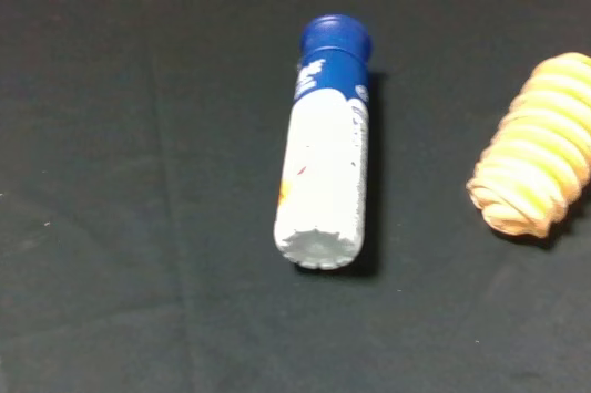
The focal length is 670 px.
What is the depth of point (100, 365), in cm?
37.4
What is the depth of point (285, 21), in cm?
53.0
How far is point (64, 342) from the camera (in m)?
0.382
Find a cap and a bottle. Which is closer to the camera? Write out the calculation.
Cap: at (328, 32), depth ≈ 45.0 cm
Bottle: at (318, 227), depth ≈ 37.0 cm
Depths: 37.0 < 45.0
Closer: bottle
